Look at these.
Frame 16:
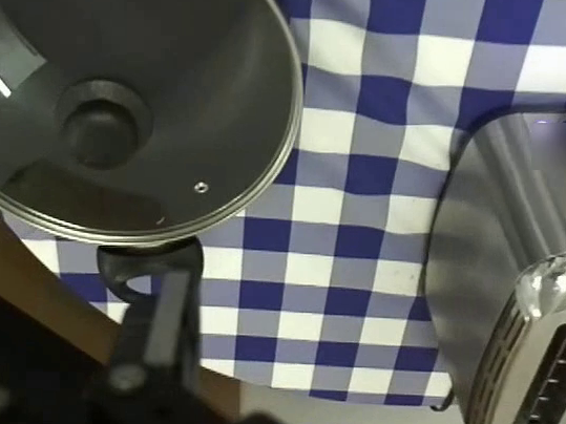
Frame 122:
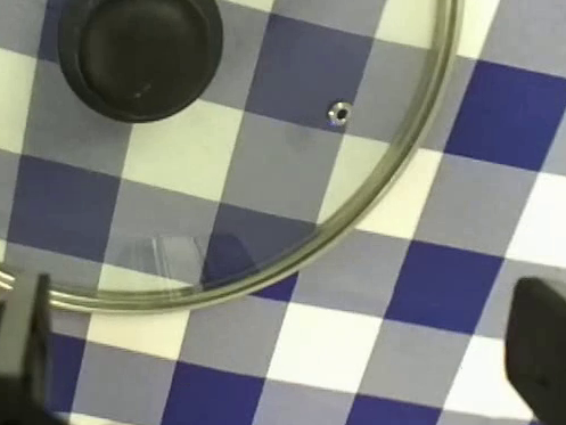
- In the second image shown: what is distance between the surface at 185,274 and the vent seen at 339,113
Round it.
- Around 4 inches
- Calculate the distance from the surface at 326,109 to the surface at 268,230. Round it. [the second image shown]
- Around 2 inches
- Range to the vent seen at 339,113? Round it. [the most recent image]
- Around 13 inches
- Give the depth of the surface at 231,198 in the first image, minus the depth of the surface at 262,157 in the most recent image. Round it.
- 8 inches
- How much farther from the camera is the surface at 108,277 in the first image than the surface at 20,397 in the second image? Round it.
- 19 inches
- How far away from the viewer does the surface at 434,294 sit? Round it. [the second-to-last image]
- Around 27 inches
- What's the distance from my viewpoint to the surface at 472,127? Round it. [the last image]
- Around 14 inches
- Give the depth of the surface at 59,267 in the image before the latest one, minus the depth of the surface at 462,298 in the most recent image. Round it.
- 13 inches
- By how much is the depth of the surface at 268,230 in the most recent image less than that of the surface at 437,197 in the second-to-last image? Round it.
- 12 inches
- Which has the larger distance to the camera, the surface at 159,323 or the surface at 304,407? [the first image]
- The surface at 304,407
